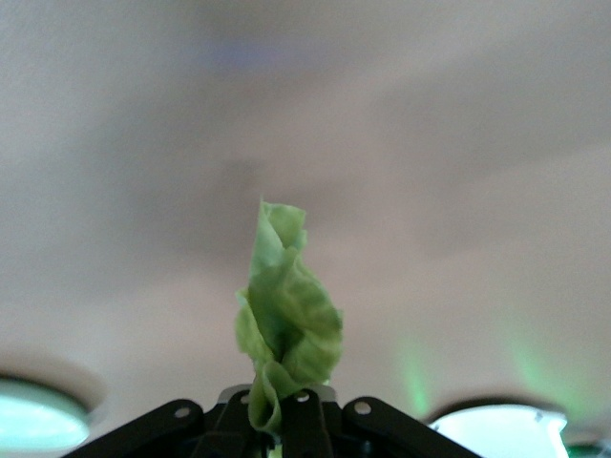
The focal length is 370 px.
depth of the lettuce at [286, 321]: 5.1 inches
lens-to-spot at [436, 39] distance: 6.4 inches
the spot at [561, 260] distance from lens: 10.5 inches
the spot at [455, 18] camera range: 6.2 inches
the spot at [29, 428] depth value: 19.2 inches
